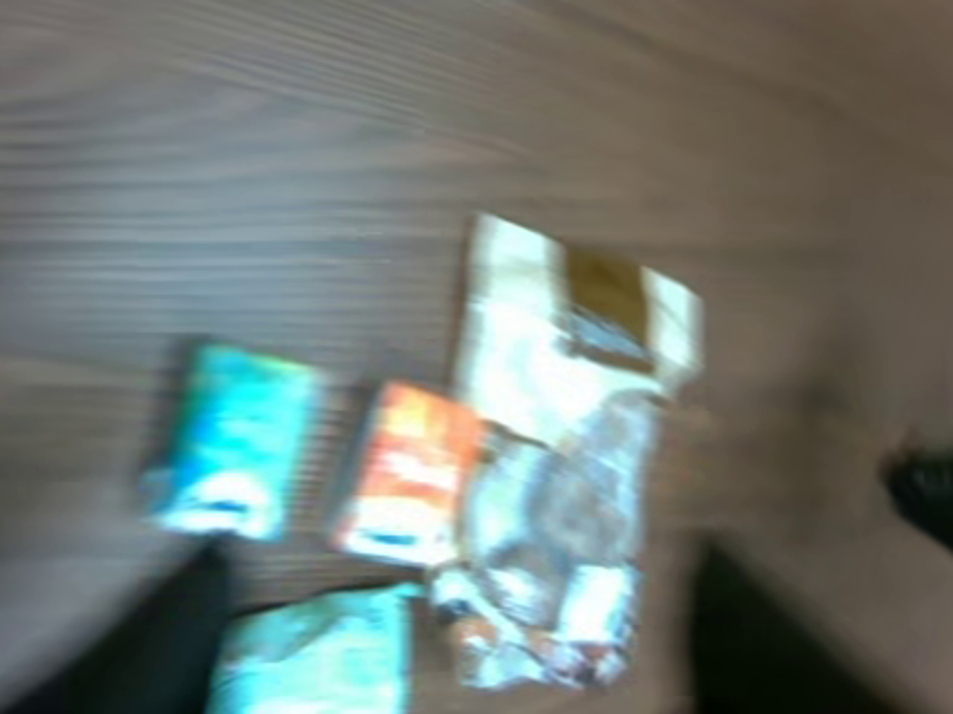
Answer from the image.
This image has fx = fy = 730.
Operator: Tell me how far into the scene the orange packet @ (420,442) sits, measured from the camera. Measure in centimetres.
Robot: about 31.9 centimetres
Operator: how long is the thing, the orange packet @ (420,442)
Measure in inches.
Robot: about 2.9 inches
